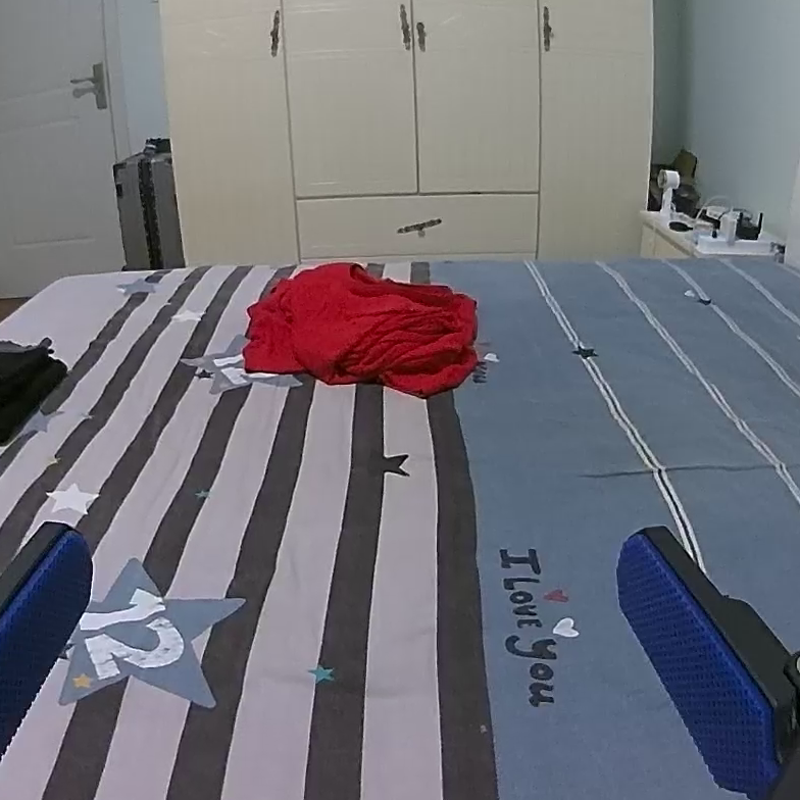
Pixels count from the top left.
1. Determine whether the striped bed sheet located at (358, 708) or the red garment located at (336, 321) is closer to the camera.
striped bed sheet
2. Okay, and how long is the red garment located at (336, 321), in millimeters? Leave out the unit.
396
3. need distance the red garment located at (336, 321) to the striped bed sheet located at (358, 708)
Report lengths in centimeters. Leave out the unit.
62.4
